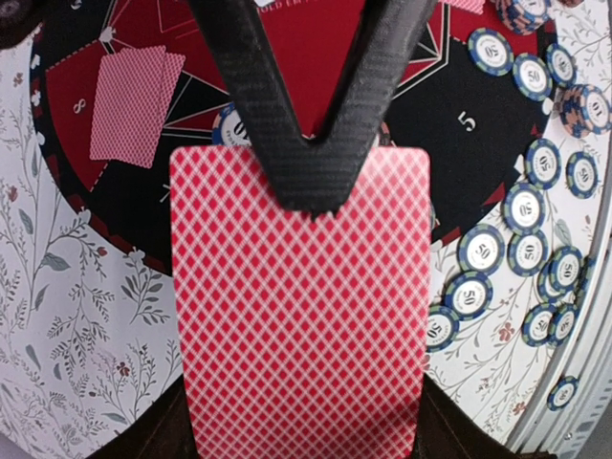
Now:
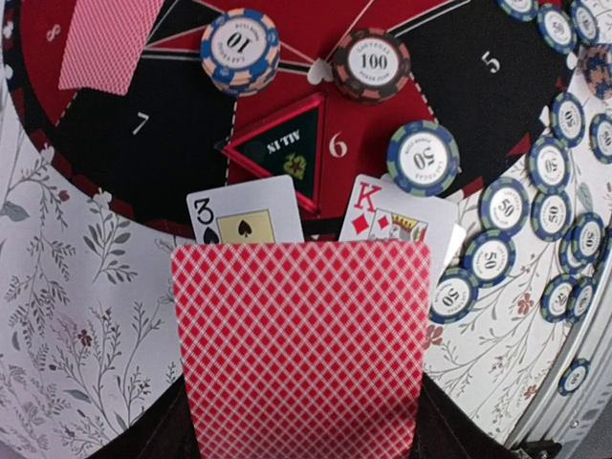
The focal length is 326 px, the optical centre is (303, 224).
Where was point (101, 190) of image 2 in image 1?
[136, 249]
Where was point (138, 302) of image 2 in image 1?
[170, 340]
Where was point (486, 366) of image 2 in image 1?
[473, 387]
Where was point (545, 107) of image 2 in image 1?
[520, 156]
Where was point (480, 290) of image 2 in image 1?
[461, 323]
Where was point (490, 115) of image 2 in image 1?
[465, 171]
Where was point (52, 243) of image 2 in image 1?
[92, 290]
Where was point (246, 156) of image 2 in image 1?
hidden
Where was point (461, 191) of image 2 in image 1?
[440, 241]
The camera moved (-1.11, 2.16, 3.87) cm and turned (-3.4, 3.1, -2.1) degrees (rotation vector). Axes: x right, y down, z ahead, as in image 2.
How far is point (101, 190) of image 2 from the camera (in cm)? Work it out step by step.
Same point in image 1: (136, 249)
Lens distortion: too large to triangulate
Depth ≈ 17.9 cm
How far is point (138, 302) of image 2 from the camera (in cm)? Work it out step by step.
Same point in image 1: (170, 340)
Lens distortion: too large to triangulate
Depth ≈ 19.3 cm
